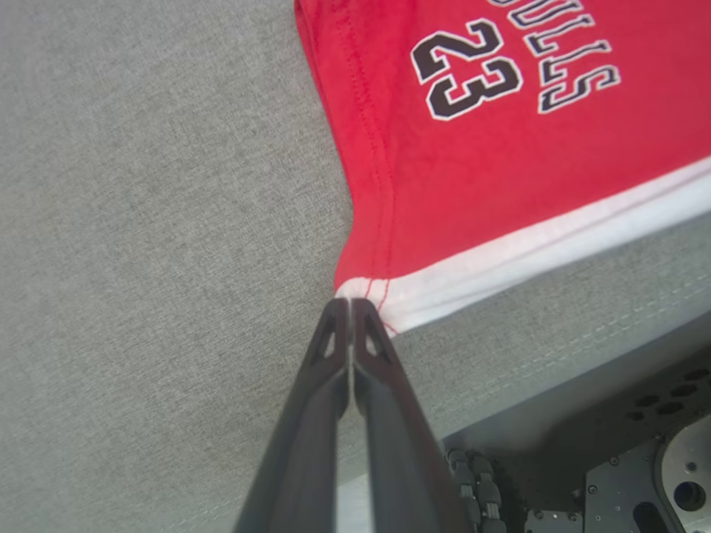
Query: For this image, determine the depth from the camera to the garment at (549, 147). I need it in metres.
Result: 0.123 m.
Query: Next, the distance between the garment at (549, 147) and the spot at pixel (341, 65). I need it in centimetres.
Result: 8.5 cm.
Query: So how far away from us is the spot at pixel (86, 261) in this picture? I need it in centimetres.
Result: 15.6 cm.
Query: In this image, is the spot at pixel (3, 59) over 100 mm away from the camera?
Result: Yes.
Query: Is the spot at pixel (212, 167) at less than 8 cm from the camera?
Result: No.
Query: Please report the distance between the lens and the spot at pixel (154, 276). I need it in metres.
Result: 0.152 m.
